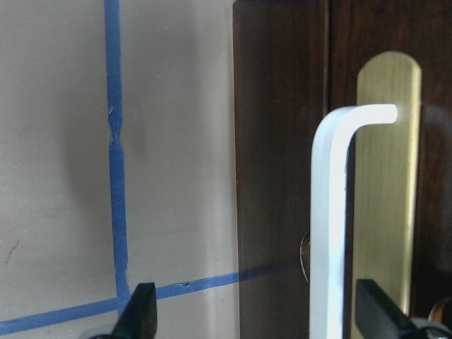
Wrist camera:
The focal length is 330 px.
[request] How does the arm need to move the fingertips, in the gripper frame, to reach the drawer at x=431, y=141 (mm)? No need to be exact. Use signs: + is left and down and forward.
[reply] -66, -72, -28
